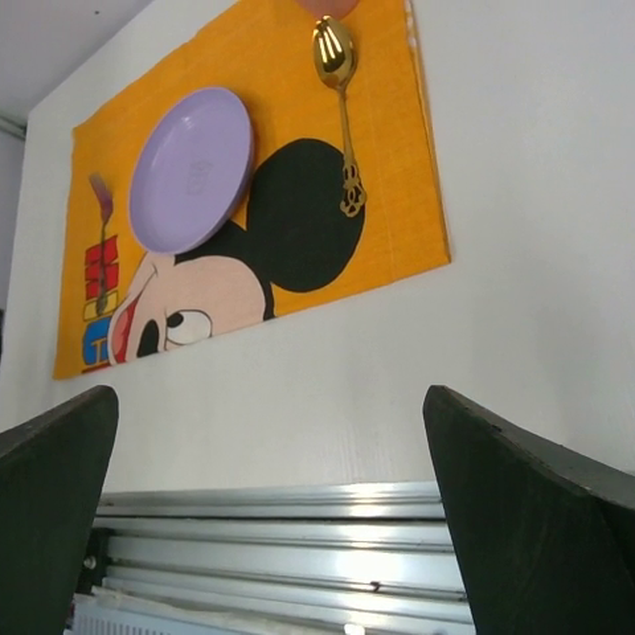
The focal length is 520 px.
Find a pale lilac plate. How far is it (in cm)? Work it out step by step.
Location: (195, 164)
Edge pixels: (153, 250), (232, 93)
Apparent size = sqrt((232 - 153)^2 + (250 - 93)^2) = 176 px
Actual size ≈ 19.4 cm
Depth = focal length * actual size / apparent size = 520 * 19.4 / 176 = 57.3 cm
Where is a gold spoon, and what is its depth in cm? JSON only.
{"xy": [336, 60], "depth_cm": 47.9}
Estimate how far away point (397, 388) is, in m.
0.397
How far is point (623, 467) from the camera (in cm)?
29.8
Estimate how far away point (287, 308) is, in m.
0.479
